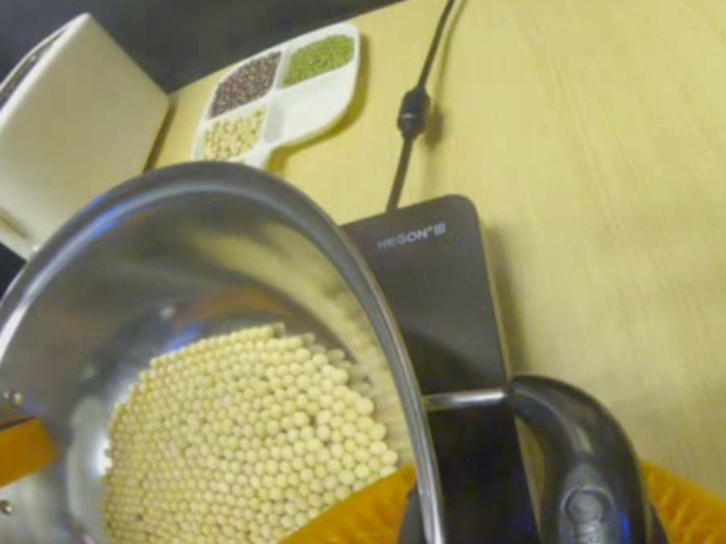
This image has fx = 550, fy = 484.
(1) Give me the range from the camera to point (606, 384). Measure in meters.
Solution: 0.226 meters
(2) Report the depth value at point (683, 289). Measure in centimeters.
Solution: 22.7 centimeters
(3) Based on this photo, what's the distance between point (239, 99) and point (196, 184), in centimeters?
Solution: 29.6 centimeters
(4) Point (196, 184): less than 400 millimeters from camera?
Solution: Yes
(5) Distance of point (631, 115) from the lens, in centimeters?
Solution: 29.0 centimeters
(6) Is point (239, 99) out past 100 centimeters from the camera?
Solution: No
